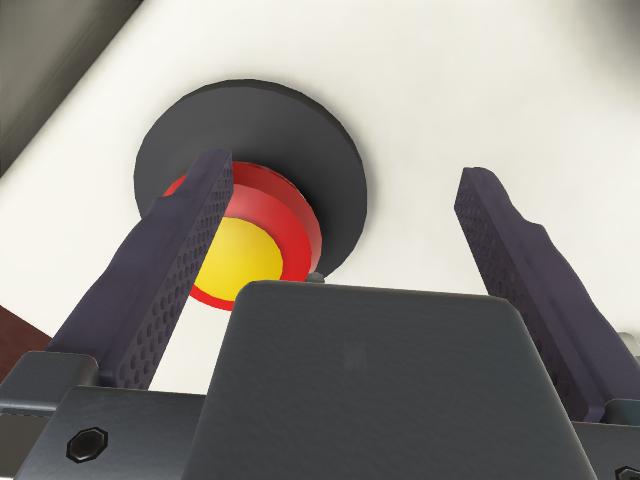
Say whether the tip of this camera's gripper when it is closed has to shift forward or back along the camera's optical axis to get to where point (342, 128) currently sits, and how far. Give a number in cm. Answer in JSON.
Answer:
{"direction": "forward", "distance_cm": 5.7}

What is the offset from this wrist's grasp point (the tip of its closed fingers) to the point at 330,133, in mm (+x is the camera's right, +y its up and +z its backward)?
(-4, 27, -46)

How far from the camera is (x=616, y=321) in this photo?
11.38 inches

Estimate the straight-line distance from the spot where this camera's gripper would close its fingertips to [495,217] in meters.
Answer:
0.06

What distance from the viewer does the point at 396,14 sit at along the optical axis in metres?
0.20

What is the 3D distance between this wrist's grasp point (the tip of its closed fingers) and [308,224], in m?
0.04

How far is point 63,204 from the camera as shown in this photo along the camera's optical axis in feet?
0.85

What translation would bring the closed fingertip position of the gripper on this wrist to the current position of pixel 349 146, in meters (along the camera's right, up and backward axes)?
(0.005, 0.022, -0.051)

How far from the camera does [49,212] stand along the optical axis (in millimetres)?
262

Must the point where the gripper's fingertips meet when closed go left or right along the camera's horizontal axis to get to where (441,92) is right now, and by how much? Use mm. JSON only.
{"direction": "right", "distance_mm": 48}

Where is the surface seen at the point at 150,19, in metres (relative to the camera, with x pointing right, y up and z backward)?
(-0.076, 0.099, -0.207)

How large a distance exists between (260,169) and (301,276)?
0.166ft

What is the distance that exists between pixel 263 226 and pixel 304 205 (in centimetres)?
2.0

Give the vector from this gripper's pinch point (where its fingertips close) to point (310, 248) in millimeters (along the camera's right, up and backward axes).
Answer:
(-13, -25, -31)

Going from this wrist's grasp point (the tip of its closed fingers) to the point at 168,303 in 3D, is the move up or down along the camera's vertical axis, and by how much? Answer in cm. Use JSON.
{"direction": "down", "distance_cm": 3.6}

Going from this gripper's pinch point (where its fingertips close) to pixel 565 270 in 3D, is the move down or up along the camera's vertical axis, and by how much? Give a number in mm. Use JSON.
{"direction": "down", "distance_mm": 29}

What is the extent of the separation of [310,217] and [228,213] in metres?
0.04

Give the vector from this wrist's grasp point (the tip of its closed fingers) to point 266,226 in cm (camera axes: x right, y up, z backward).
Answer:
(-3.1, -1.6, -2.2)

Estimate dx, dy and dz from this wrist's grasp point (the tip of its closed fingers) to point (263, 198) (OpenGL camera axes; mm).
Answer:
(-32, -5, -18)

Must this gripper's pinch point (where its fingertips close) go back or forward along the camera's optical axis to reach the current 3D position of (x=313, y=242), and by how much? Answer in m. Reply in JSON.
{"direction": "forward", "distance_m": 0.033}
